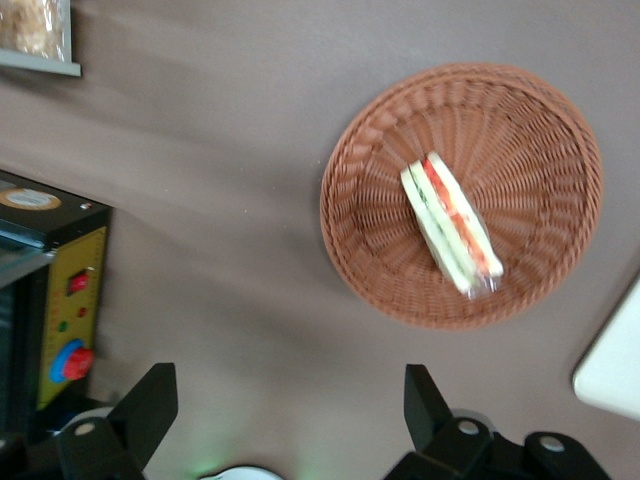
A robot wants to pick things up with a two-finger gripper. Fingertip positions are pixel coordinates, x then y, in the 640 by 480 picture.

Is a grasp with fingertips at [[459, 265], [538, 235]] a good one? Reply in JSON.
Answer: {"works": false, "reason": "finger_hits_object"}

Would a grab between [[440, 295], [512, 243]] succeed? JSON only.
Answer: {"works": true}

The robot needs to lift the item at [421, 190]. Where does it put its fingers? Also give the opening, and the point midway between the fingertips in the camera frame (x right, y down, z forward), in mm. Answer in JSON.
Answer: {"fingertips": [[431, 261], [496, 238]], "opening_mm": 66, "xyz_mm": [141, 5, 389]}

